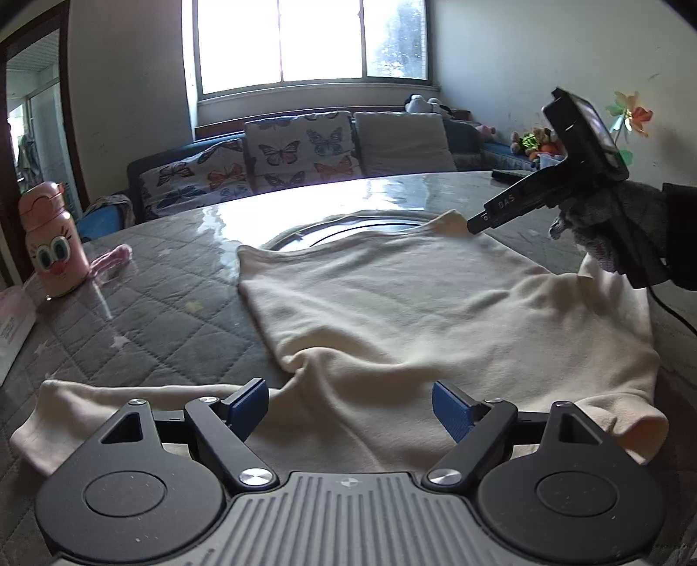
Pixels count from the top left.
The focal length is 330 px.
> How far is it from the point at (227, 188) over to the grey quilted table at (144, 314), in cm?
145.7 centimeters
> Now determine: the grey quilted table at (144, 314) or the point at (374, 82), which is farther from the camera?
The point at (374, 82)
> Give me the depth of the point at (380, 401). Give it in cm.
17.3 centimeters
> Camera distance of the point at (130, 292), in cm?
30.0 centimeters
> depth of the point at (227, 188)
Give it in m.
1.510 meters
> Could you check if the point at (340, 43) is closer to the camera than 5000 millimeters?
Yes
